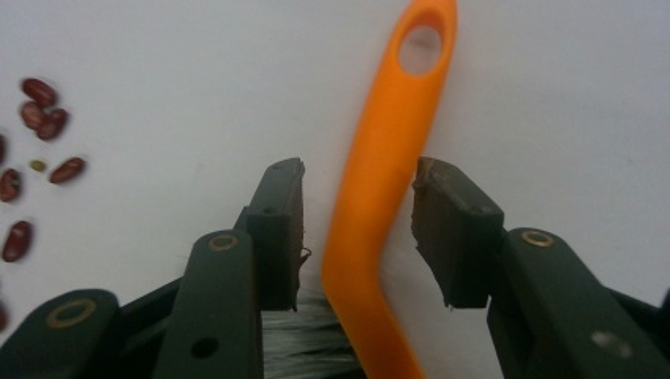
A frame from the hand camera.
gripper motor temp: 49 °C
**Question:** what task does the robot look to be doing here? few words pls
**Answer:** grasping a brush by its handle

**Question:** Would you say the surface at (424, 38) sits under 0.077 meters away from the camera?
**Answer:** No

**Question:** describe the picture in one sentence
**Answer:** Two dark gripper jaws sit either side of the orange handle of a grey-bristled brush, with some dark red beans scattered on the white surface at left.

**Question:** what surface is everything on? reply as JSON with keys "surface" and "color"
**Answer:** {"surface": "plain flat surface", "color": "white"}

**Question:** I'd like the distance from the camera to the surface at (310, 266). Answer in metres. Leave out the unit.
**Answer:** 0.129

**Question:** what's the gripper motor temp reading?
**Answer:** 49 °C

